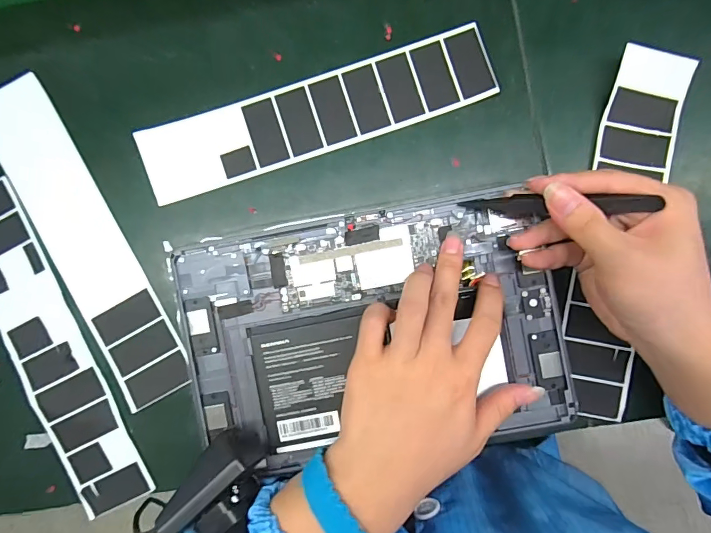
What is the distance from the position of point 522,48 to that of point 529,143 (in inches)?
2.74

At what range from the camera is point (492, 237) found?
0.292 metres

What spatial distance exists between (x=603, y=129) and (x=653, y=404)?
0.662ft

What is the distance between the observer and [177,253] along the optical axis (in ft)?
0.957

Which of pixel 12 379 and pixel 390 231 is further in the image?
pixel 12 379

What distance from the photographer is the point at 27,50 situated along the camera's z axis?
32.6cm

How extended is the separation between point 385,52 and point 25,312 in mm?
341

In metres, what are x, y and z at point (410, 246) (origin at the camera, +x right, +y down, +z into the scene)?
(0.038, -0.014, 0.291)

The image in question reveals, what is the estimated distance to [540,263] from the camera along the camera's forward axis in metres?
0.267

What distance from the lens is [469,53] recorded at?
31.1 cm

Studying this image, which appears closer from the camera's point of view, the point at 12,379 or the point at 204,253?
the point at 204,253

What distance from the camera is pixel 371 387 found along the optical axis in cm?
25.4

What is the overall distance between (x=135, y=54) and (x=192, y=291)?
185mm

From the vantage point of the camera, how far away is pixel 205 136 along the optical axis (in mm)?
321

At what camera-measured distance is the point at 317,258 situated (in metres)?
0.292

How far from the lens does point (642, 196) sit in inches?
9.43

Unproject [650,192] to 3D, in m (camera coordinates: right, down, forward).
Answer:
(0.167, -0.042, 0.238)

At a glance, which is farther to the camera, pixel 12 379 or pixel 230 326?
pixel 12 379

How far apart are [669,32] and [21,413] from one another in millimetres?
568

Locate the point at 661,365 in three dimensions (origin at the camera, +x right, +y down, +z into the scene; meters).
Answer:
(0.192, 0.062, 0.263)

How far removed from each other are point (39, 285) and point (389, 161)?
287 millimetres
